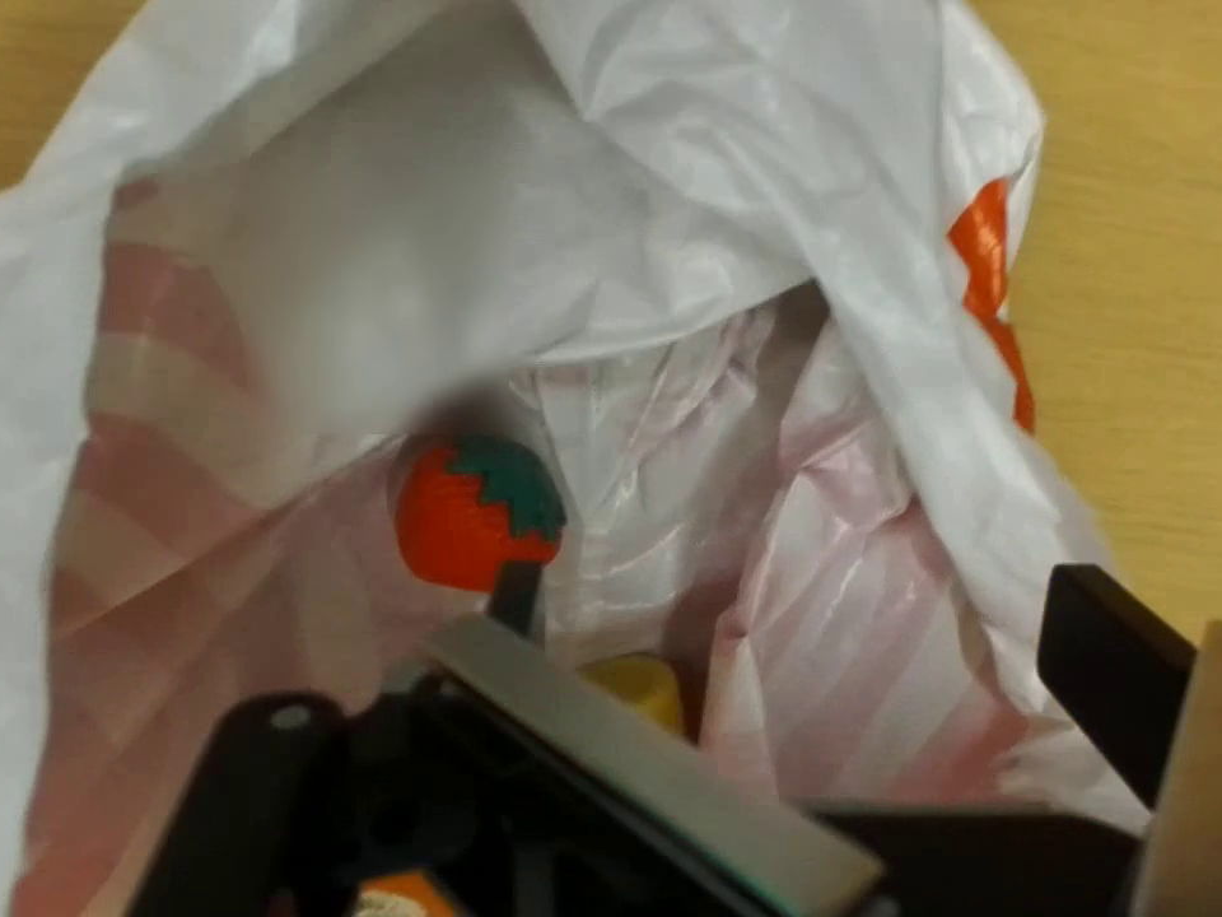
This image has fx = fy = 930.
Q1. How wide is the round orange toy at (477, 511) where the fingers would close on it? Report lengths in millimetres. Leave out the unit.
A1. 44

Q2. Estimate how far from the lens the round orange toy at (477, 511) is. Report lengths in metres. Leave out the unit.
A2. 0.246

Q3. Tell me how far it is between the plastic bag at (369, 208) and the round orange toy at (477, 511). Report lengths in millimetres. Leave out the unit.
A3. 84

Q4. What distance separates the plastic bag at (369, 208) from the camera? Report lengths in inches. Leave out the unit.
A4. 9.6

